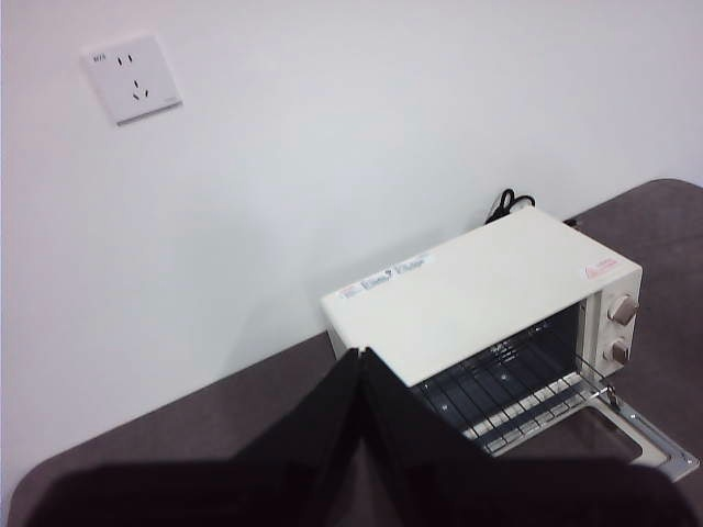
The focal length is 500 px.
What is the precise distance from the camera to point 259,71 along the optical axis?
68.2cm

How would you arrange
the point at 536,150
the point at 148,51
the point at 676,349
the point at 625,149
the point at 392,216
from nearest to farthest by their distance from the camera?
the point at 148,51 → the point at 676,349 → the point at 392,216 → the point at 536,150 → the point at 625,149

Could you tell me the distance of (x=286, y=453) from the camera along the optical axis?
80mm

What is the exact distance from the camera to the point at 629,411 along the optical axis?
0.663 meters

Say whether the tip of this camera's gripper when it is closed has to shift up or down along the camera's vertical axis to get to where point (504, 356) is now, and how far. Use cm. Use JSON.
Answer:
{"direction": "down", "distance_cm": 10.8}

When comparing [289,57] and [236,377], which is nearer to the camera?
[289,57]

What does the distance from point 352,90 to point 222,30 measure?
7.85 inches

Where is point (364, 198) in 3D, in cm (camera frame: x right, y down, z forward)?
(0.7, -11.2, 84.6)

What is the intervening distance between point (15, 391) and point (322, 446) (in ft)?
2.869

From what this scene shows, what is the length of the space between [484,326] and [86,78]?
22.09 inches

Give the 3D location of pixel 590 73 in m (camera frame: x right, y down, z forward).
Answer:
(0.419, -0.348, 0.912)

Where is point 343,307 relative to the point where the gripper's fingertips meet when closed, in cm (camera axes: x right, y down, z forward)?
(-2.3, 2.8, 53.1)

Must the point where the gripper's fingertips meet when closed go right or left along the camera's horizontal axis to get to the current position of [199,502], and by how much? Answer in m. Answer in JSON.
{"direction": "left", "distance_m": 0.018}

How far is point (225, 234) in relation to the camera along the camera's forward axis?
2.550ft

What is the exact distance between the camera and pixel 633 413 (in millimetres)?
659

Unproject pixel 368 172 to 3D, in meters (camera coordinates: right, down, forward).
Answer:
(0.015, -0.152, 0.825)

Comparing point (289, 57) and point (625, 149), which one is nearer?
point (289, 57)

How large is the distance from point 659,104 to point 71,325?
1154 mm

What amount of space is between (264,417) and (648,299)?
2.187 ft

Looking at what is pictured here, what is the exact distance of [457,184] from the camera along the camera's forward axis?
91.2 cm

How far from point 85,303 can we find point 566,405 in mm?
699

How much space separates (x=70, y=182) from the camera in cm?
65.6

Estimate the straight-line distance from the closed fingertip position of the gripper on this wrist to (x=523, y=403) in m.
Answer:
0.619

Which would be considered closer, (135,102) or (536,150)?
(135,102)

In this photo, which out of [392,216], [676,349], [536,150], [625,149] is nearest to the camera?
[676,349]

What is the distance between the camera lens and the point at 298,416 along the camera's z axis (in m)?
0.093

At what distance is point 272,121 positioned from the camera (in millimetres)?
722
